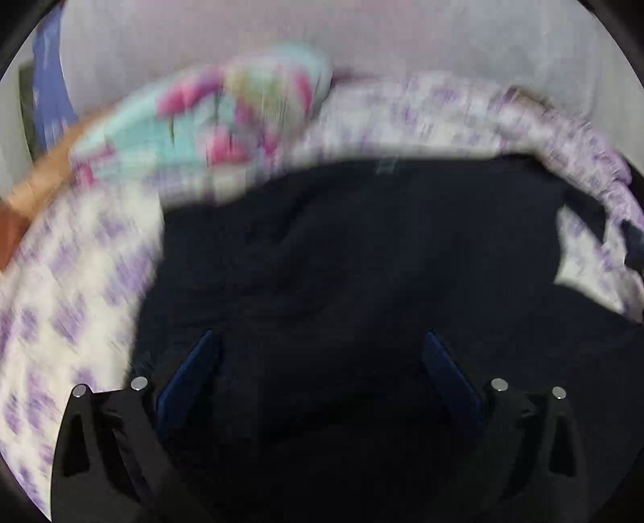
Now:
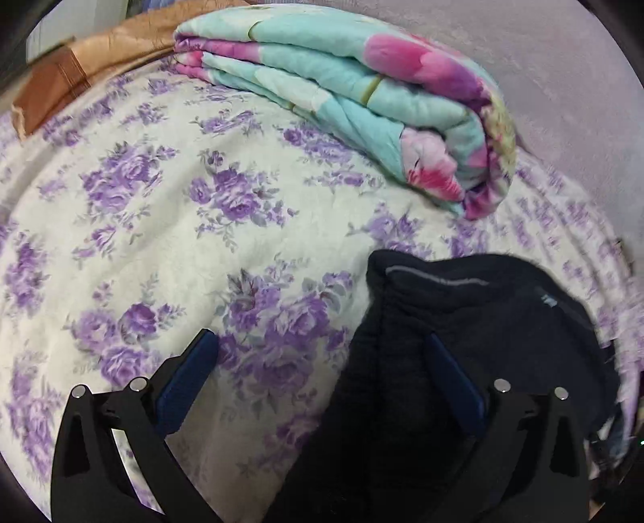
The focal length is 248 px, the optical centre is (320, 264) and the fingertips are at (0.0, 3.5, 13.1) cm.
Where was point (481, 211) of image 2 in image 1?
[275, 142]
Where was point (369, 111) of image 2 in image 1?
[176, 137]
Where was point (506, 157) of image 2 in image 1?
[260, 103]
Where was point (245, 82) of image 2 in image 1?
[118, 171]
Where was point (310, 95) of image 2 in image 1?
[150, 152]
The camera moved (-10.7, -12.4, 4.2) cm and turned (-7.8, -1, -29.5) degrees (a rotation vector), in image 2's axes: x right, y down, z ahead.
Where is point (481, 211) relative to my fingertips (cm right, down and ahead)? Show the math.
Same point in image 1: (275, 142)
Lens distortion: too large to triangulate
Depth ~ 17.6 cm
Right of the camera ~ 13.8 cm
Down from the camera ~ -4.5 cm
From the fingertips = (right, down, depth) - fingertips = (13.8, -4.5, 17.6) - (0.0, 3.5, 13.1) = (13.8, -8.0, 4.5) cm
Would the fingertips close on that exact spot? no
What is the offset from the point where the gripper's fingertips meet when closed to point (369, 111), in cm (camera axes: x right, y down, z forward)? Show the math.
Same point in image 1: (176, 137)
Lens distortion: too large to triangulate
Depth ~ 17.2 cm
Right of the camera ~ 4.0 cm
Down from the camera ~ -12.4 cm
From the fingertips = (right, down, depth) - fingertips = (4.0, -12.4, 17.2) - (0.0, 3.5, 13.1) = (4.0, -15.9, 4.1) cm
Would the fingertips close on that exact spot? no
